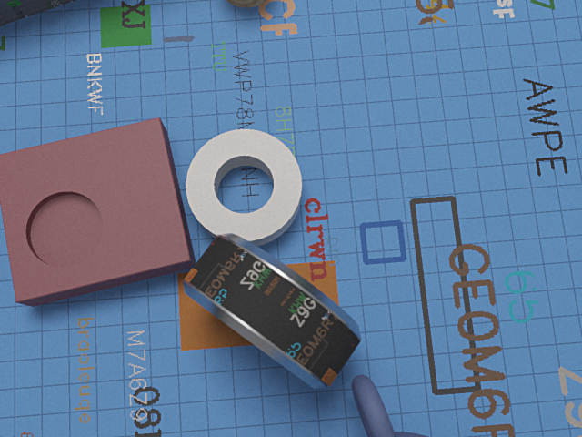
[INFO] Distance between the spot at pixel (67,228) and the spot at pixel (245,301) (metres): 0.127 metres
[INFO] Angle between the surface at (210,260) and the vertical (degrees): 37 degrees
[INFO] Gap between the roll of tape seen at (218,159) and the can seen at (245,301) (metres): 0.006 metres
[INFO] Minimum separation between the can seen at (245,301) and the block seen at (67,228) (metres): 0.011 metres
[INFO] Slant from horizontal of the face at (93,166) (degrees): 0 degrees
